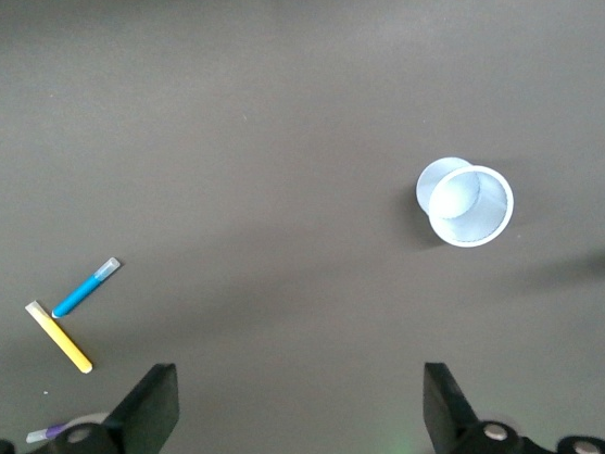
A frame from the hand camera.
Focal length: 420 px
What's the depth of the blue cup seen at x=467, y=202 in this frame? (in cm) 53.4 centimetres
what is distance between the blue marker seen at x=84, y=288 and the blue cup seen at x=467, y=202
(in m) 0.533 metres
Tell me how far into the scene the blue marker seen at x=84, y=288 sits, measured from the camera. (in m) 0.594 metres
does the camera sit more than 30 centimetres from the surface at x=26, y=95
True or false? True
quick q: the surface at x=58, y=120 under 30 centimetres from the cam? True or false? False
